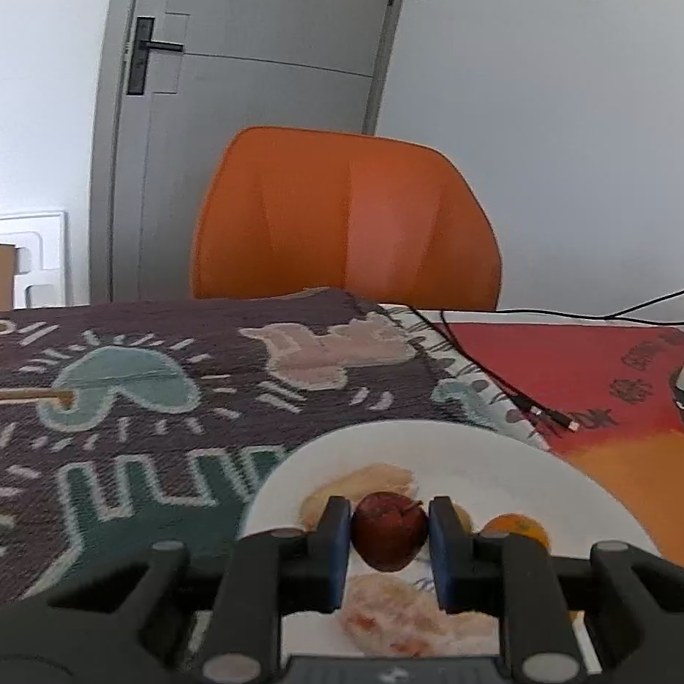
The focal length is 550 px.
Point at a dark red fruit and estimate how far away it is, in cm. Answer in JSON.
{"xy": [388, 527], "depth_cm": 13.0}
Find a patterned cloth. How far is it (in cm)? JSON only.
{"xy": [31, 451], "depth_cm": 27.1}
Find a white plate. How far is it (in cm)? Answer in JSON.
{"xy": [494, 474], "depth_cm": 30.7}
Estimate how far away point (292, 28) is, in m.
1.366
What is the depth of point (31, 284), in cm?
135.7
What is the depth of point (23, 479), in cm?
24.9
